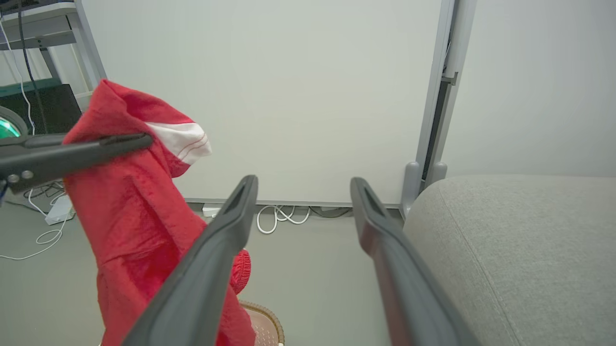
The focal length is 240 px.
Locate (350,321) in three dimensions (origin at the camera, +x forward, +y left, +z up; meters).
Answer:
(0.541, -0.105, -0.352)

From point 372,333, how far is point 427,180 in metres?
0.469

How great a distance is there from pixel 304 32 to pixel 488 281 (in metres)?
0.615

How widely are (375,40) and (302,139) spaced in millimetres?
328

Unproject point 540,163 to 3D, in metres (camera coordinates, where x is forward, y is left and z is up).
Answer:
(0.657, -0.695, 0.025)

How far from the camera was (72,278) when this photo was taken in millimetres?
680

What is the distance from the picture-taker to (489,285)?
24.8 centimetres

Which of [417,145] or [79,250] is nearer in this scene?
[417,145]

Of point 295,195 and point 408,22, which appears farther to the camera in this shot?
point 295,195

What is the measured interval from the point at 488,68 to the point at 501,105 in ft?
0.366

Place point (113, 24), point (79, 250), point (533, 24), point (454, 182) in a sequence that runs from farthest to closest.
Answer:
point (79, 250) > point (113, 24) > point (533, 24) > point (454, 182)

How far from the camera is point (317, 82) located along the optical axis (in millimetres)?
637

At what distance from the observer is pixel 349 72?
0.614 m

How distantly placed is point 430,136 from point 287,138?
16.89 inches

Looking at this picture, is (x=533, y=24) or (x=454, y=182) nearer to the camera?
(x=454, y=182)

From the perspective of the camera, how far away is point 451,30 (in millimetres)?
545

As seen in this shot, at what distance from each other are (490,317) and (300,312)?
1.449 ft

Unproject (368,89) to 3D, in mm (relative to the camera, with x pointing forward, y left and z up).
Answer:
(630, -171, 224)

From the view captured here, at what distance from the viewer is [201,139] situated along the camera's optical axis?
0.181m

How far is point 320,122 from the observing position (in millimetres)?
691

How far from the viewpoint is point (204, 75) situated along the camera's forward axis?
66.5 cm

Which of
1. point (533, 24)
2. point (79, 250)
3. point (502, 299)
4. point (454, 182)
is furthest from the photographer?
point (79, 250)

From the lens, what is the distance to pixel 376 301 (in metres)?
0.578
